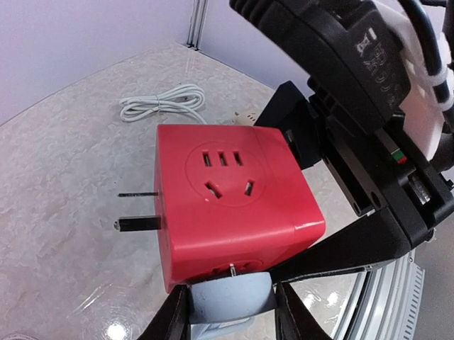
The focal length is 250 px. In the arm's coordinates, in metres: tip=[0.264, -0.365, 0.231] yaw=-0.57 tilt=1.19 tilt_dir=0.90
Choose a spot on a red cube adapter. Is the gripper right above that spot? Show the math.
Red cube adapter: at (235, 203)
Spot straight below the gripper: (230, 294)
Offset right in the image ≈ -0.006 m
Offset up in the image ≈ 0.022 m
Image right, in the arm's axes = (cos(yaw), sin(yaw)) = (cos(-0.57), sin(-0.57)) = (0.842, -0.540)
Image up, in the arm's axes = (-sin(yaw), cos(yaw)) = (0.540, 0.842)
Move = offset right × image right + offset up × image up = -0.006 × (0.842, -0.540) + 0.022 × (0.540, 0.842) = (0.007, 0.022) m
Goal = tip + move = (0.264, -0.365) + (0.007, 0.022) = (0.271, -0.343) m
Length of the move = √(0.007² + 0.022²) = 0.023 m
Lined up (within 0.02 m)? 0.023 ≥ 0.02, so no
